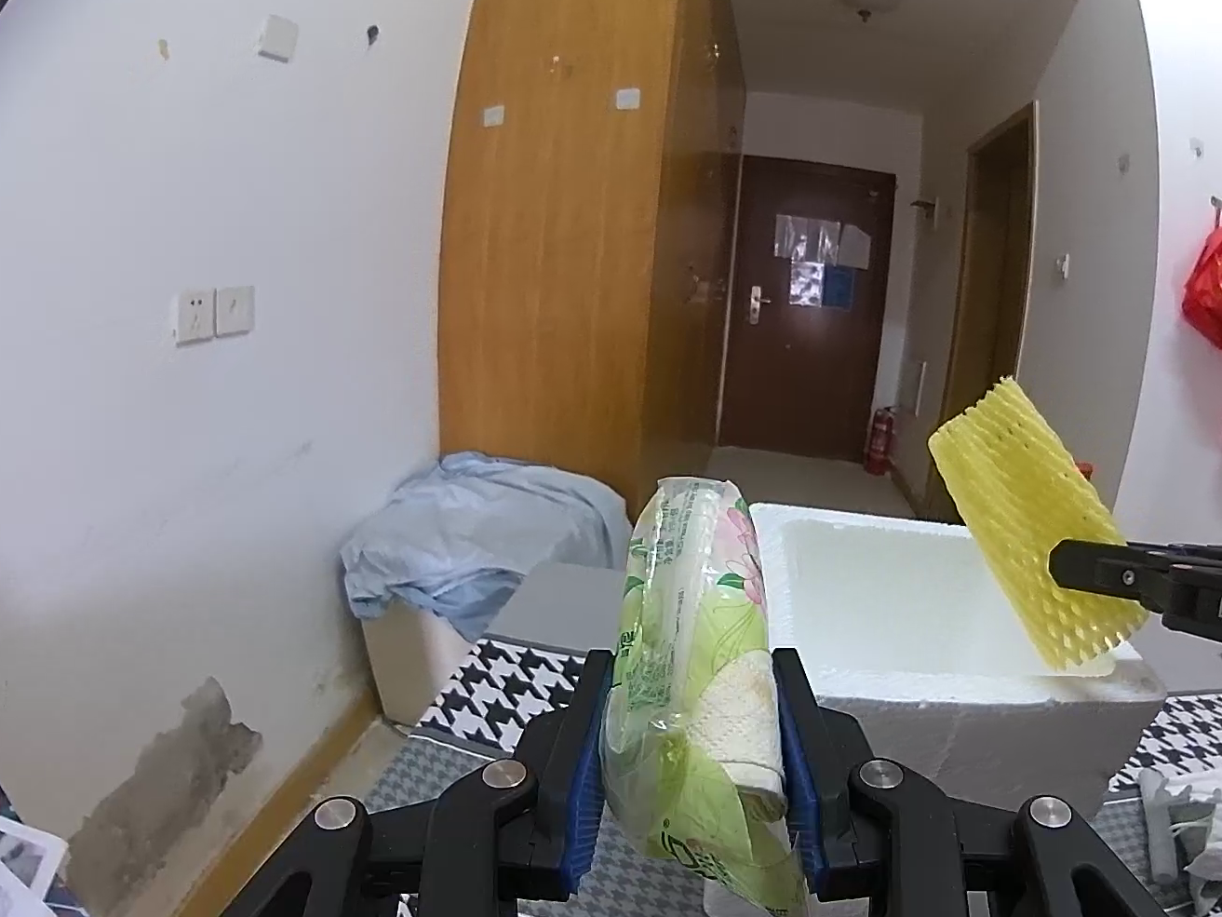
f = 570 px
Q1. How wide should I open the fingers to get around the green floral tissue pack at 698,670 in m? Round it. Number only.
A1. 0.03

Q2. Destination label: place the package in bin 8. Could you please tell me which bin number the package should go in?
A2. The package should go in bin 8.

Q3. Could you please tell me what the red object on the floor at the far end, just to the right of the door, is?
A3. It is a fire extinguisher.

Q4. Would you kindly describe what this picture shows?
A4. A gripper holds a plastic package in a room with a wooden wardrobe, a white foam box and a hallway leading to a door, while another gripper on the right holds a yellow piece of netted foam.

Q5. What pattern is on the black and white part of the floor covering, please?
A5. It has a houndstooth pattern.

